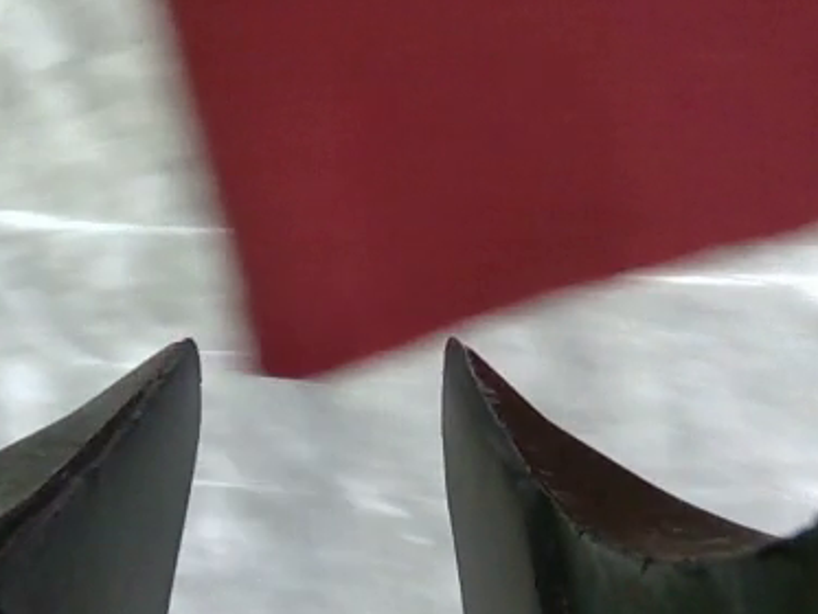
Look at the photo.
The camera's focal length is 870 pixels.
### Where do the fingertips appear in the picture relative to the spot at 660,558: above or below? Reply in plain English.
The fingertips appear above the spot at 660,558 in the picture.

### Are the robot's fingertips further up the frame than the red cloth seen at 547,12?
No.

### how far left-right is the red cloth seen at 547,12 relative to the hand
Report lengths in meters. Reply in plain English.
Lining my fingers up with the red cloth seen at 547,12 takes a sideways move of 0.056 m to the right.

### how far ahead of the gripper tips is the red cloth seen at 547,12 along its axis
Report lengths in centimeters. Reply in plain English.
The forward offset of the red cloth seen at 547,12 from the gripper's fingertips along the approach axis is 11.2 cm.

